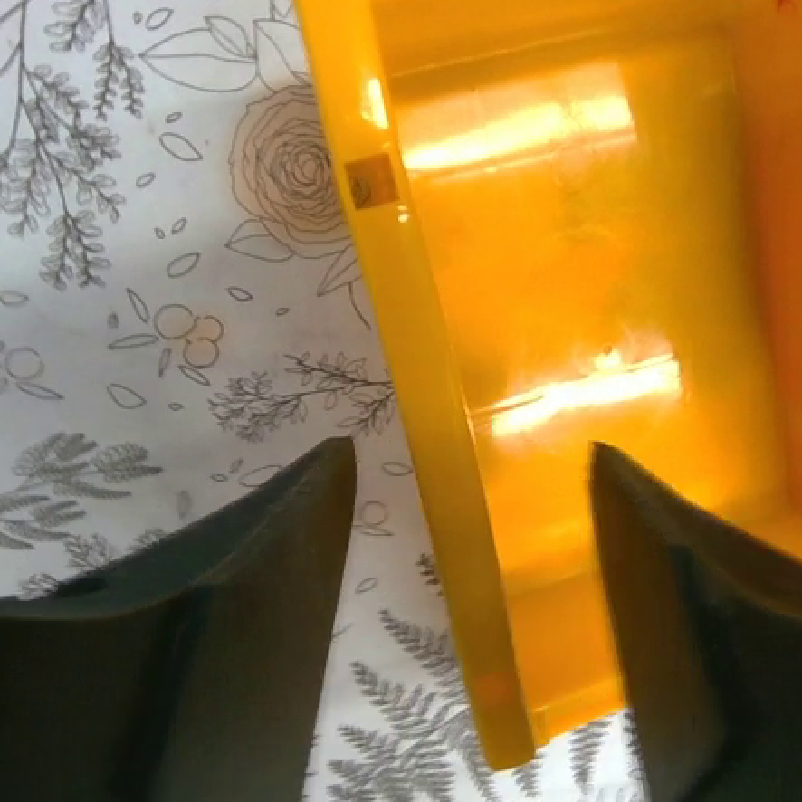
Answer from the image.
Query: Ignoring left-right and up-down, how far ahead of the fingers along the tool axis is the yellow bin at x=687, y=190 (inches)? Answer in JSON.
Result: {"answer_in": 3.1}
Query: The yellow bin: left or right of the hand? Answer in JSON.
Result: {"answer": "right"}
